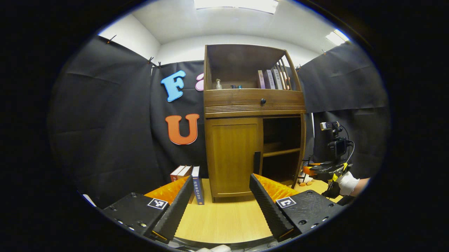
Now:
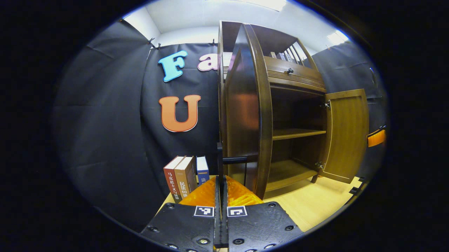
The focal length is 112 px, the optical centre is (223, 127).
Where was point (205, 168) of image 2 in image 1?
[196, 175]
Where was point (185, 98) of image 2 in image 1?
[186, 116]
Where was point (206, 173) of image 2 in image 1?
[196, 178]
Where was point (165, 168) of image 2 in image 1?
[171, 175]
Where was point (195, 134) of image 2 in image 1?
[196, 146]
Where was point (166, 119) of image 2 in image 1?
[172, 134]
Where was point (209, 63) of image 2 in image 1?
hidden
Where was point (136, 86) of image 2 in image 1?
[145, 107]
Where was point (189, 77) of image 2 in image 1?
[189, 97]
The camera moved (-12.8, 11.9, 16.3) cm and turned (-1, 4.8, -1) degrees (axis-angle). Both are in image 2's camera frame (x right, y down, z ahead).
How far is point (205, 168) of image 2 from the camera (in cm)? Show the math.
In image 1: (196, 175)
Lens distortion: too large to triangulate
Depth by eye ≈ 36.2 cm
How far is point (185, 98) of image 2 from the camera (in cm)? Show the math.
In image 1: (186, 116)
Lens distortion: too large to triangulate
Depth by eye ≈ 79.4 cm
